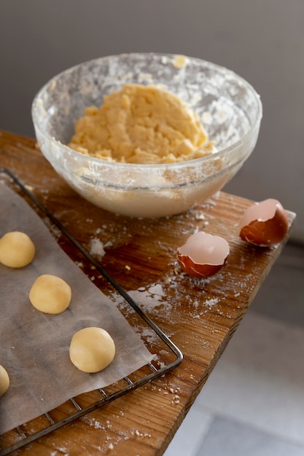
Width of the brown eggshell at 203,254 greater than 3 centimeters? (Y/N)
Y
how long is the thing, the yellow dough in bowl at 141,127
12.2 centimeters
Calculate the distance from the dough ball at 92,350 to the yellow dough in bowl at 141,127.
24.9 centimeters
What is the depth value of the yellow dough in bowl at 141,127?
82.7 centimeters
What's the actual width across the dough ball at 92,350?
3.4 centimeters
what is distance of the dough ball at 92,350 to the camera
66.2 centimeters
